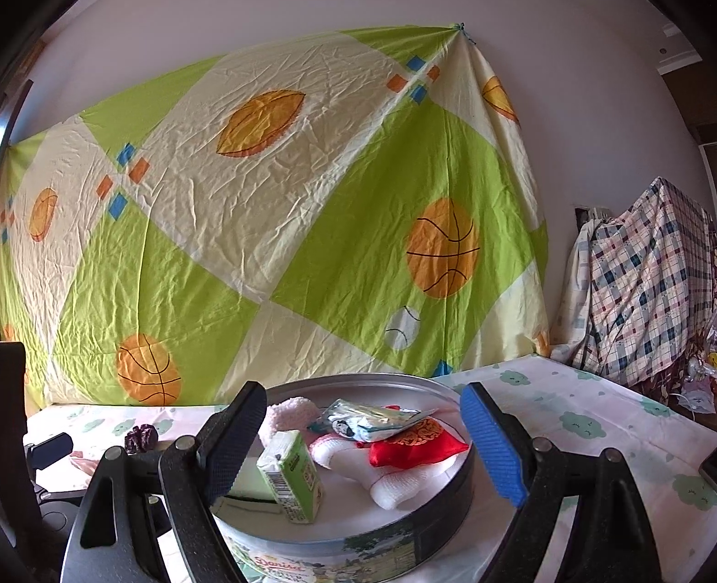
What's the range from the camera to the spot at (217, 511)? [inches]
6.7 inches
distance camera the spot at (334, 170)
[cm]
40.4 centimeters
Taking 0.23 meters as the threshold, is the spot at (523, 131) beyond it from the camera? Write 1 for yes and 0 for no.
1
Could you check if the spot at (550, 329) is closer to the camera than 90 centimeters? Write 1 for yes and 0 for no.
1
